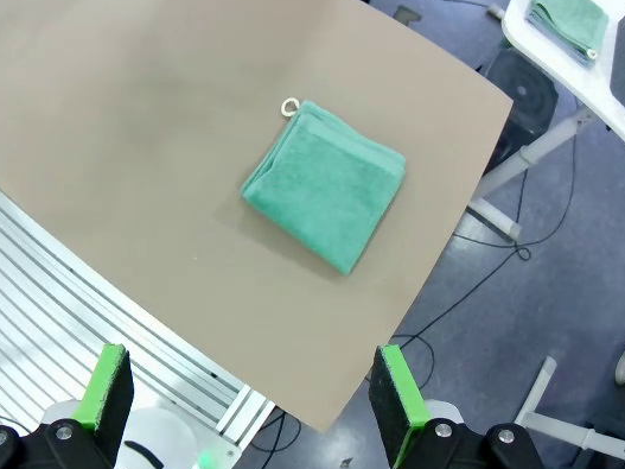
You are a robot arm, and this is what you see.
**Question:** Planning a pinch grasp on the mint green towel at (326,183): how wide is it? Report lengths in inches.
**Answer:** Something like 6.7 inches.

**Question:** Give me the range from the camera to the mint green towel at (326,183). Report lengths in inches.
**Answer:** I'd say 21.8 inches.

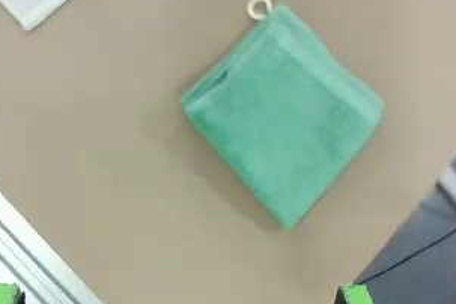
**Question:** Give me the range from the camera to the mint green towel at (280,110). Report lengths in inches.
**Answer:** I'd say 22.3 inches.

